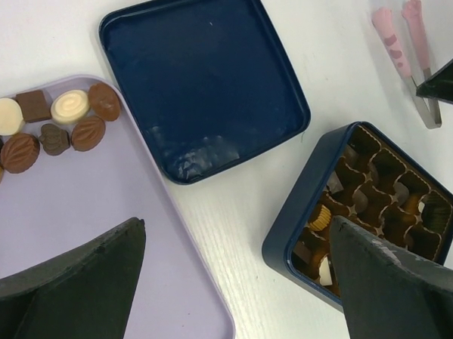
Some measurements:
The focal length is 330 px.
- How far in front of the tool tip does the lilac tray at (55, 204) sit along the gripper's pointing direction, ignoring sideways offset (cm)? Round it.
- 9 cm
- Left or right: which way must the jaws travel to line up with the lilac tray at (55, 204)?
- left
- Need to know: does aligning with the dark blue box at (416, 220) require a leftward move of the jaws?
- nope
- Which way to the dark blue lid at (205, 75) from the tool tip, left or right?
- left
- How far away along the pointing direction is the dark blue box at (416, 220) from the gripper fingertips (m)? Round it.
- 0.12 m
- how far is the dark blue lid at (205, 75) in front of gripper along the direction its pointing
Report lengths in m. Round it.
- 0.23 m
